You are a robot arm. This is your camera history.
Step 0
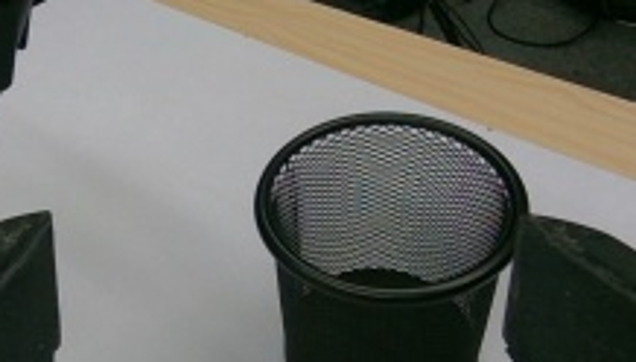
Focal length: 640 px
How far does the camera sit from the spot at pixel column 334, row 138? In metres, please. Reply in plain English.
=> 0.248 m.
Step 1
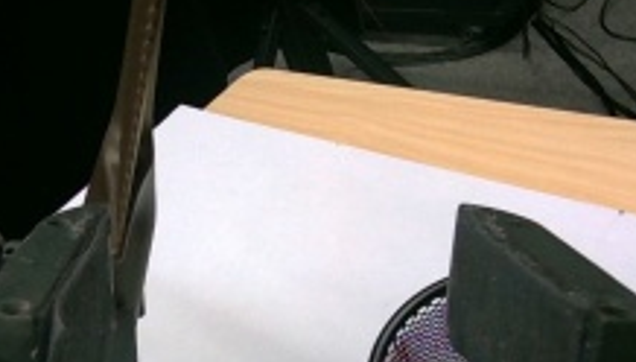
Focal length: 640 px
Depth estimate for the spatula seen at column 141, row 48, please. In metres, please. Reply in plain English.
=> Close to 0.136 m.
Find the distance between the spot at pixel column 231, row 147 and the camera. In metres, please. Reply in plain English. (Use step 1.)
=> The camera is 0.530 m from the spot at pixel column 231, row 147.
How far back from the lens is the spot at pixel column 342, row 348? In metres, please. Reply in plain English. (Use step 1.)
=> The spot at pixel column 342, row 348 sits about 0.346 m away.
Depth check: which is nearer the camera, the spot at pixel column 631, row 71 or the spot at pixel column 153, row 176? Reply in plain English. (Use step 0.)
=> Closer: the spot at pixel column 153, row 176
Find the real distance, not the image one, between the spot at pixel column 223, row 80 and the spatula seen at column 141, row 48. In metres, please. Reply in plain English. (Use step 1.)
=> About 1.528 m.
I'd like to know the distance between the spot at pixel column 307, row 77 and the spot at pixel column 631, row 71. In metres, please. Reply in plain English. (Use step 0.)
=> Approximately 1.307 m.
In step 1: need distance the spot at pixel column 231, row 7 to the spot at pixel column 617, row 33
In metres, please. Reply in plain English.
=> About 0.898 m apart.
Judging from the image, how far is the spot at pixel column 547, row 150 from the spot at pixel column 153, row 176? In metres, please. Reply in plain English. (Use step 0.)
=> About 0.228 m, straight-line.
